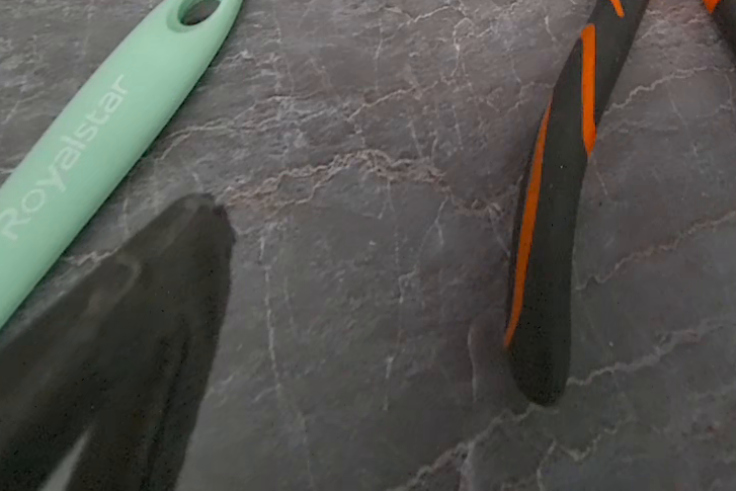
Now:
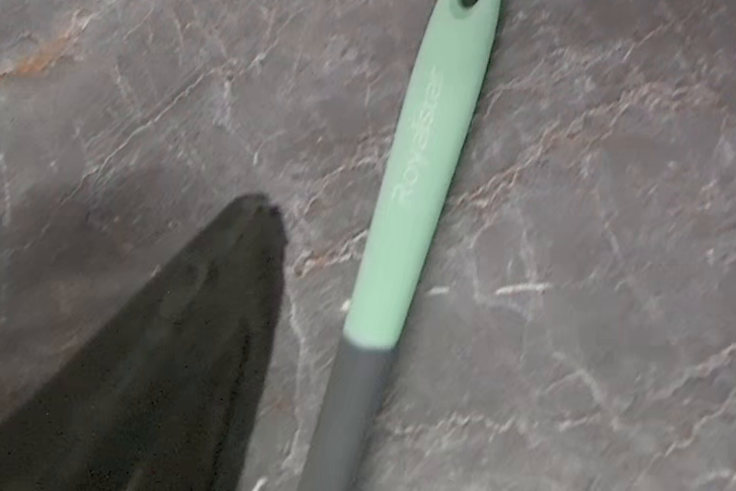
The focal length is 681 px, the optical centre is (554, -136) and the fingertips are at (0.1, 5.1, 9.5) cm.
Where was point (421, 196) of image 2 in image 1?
[36, 232]
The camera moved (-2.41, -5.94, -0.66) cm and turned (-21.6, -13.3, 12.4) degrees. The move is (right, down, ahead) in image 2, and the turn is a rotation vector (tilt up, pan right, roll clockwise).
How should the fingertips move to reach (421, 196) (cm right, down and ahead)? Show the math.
In image 1: (36, 232)
Lens distortion: small
Without the rotation = (36, 232) rotated by (21.6, 13.3, -12.4) degrees = (340, -15)
Shift in y = -15 - 196 = -211 px
Pixels from centre = -15 - (-136) = 121 px
Depth = (focal length × move down - pixels from centre × move ahead) / shift = (681 × (-5.94) - 121 × (-0.66)) / (-211) = (-4045.14 - (-79.86)) / (-211) = -3965.28 / (-211) = 18.8 cm
Right of the camera ≈ -3.7 cm
Down from the camera ≈ 8.6 cm
From the fingertips = (right, down, depth) - fingertips = (-3.7, 8.6, 18.8) - (0.1, 5.1, 9.5) = (-3.8, 3.5, 9.3) cm
Between the fingers? no
